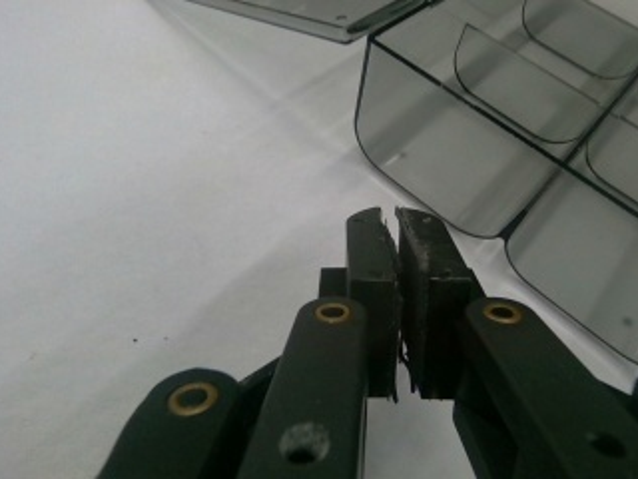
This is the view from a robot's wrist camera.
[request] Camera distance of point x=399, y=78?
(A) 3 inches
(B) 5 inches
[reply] B
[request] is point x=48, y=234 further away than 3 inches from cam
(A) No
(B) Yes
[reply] B
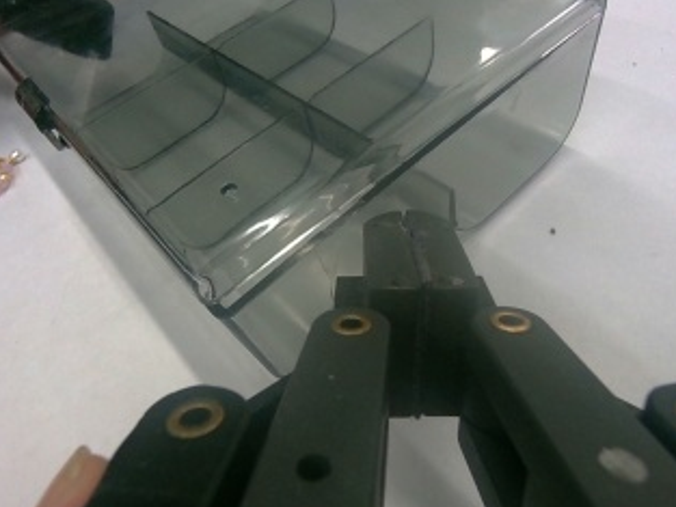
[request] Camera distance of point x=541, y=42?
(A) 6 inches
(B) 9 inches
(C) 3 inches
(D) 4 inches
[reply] D
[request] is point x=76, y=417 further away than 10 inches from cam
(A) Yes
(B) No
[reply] B
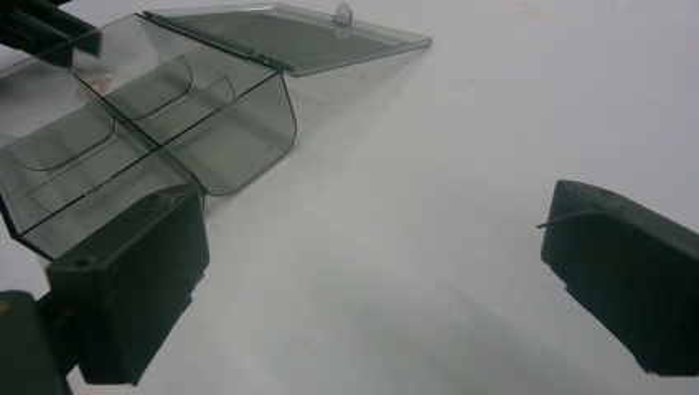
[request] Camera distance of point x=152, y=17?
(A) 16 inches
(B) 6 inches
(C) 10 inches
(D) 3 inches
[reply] C
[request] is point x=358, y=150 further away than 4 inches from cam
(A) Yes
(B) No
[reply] A
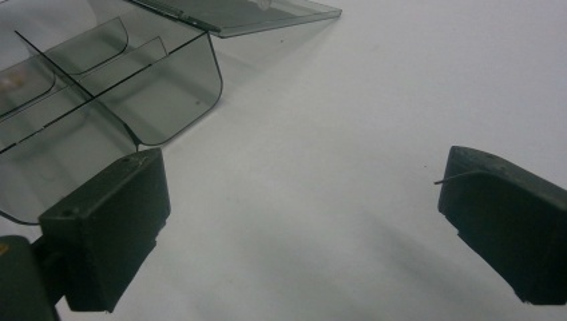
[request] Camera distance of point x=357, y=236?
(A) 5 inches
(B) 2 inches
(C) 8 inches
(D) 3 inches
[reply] A
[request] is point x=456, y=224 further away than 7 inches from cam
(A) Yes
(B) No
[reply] B
